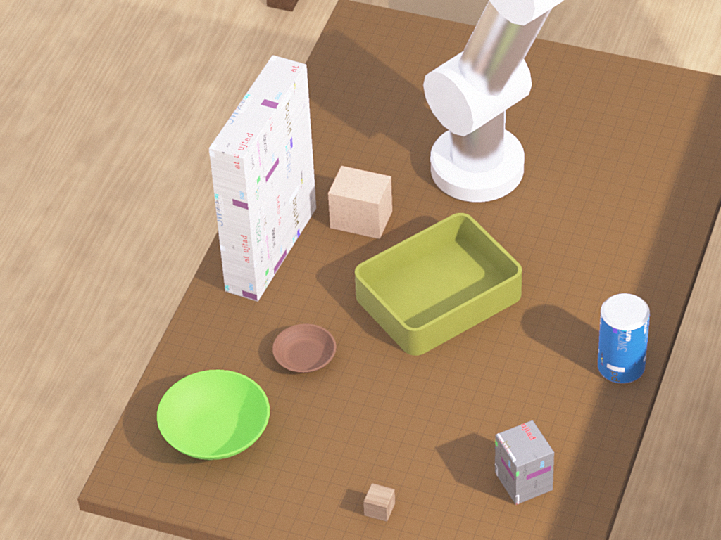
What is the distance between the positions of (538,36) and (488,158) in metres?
1.23

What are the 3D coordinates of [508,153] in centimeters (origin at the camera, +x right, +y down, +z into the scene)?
(22.1, -17.5, 360.6)

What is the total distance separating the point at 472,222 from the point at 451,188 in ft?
0.36

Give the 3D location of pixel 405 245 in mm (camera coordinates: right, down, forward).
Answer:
(66, -35, 3469)

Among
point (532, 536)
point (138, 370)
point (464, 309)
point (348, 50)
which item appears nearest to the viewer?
point (532, 536)

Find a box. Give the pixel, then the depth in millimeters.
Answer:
(524,462), 3150 millimeters

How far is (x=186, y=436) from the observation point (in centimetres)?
329.9

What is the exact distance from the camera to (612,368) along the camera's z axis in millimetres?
3319

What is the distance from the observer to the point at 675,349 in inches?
164.74

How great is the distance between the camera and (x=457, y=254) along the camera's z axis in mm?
3514

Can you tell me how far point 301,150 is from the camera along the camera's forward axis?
136.18 inches

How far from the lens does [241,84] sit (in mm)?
4677

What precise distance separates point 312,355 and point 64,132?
1.37 m

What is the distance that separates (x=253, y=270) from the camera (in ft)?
11.22

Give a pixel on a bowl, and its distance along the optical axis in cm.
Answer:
(213, 414), 332.5 cm

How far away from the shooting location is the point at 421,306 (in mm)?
3447

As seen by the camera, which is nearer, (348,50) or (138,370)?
(348,50)

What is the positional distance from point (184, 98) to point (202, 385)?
1415 mm

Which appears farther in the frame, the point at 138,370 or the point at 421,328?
the point at 138,370
